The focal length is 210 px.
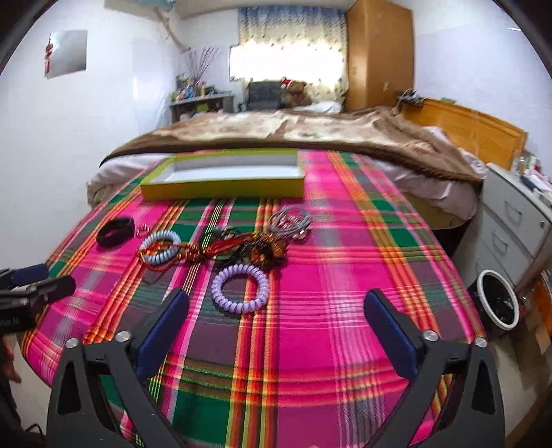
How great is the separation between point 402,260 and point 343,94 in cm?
277.3

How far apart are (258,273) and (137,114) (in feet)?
7.311

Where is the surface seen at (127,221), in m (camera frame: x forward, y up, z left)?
(0.252, 0.014, 0.210)

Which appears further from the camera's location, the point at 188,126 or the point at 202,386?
the point at 188,126

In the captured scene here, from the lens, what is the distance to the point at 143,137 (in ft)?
2.731

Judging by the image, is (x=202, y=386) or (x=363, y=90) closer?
(x=202, y=386)

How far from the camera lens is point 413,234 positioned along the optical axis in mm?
244

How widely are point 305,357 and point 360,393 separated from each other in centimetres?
5.0

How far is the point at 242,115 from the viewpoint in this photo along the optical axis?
1606mm

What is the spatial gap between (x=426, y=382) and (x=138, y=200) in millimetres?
424

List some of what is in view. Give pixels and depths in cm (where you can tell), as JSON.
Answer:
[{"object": "lilac coil bracelet", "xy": [240, 288]}, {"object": "wooden wardrobe", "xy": [380, 55]}, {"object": "box", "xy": [223, 188], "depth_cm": 30.9}, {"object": "white bin", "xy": [499, 300]}, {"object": "cords", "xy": [221, 250]}]

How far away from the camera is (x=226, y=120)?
1.399 m

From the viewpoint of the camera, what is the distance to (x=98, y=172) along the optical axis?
2.099ft

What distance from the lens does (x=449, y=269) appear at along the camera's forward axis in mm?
190

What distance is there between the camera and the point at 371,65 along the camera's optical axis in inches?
55.99

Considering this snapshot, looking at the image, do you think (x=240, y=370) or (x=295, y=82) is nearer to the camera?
(x=240, y=370)

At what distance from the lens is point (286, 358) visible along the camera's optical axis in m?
0.131

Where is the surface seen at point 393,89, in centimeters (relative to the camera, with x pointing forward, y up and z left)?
(151.9, 141.6, -118.4)
